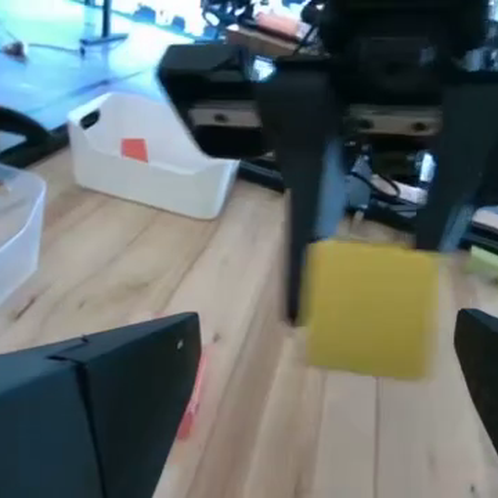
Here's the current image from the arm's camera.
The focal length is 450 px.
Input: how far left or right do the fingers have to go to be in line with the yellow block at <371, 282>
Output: Right 0.009 meters
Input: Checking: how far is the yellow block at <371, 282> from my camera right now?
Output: 0.101 meters
